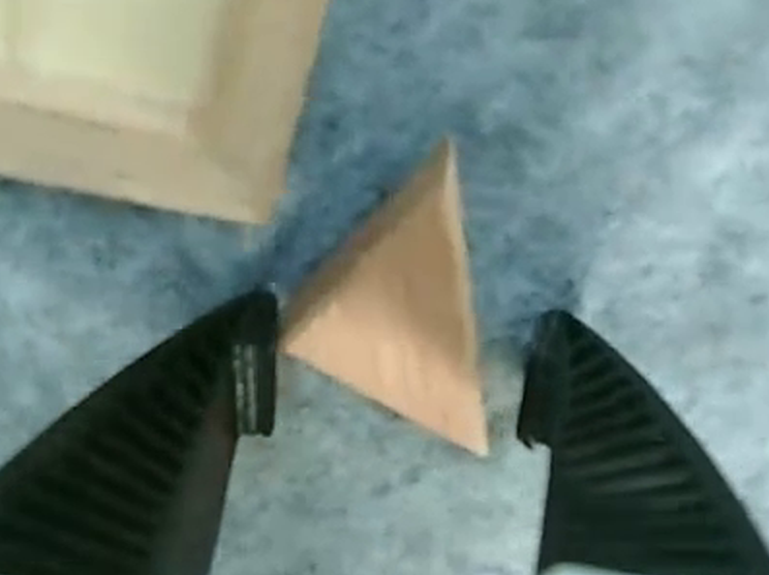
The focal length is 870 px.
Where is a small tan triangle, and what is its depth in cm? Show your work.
Location: (394, 304)
Opposite edges: (284, 317), (470, 297)
Apparent span = √((470 - 284)² + (317 - 297)²) = 187 px
Physical span ≈ 2.3 cm
Distance = focal length · physical span / apparent span = 870 · 2.3 / 187 = 10.7 cm
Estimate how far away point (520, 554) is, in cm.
14.2
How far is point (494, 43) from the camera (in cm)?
9.3
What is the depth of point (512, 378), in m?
0.120
